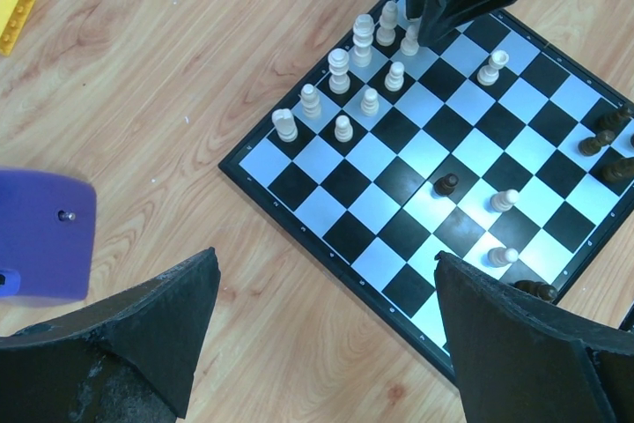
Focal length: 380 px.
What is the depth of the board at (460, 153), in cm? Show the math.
True size: about 27.8 cm
Edges: (343, 282), (555, 49)
Apparent size = sqrt((555 - 343)^2 + (282 - 49)^2) = 315 px
Depth = focal length * true size / apparent size = 380 * 27.8 / 315 = 33.5 cm
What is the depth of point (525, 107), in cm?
32.7
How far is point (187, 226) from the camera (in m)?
0.337
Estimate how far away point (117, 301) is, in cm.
9.3
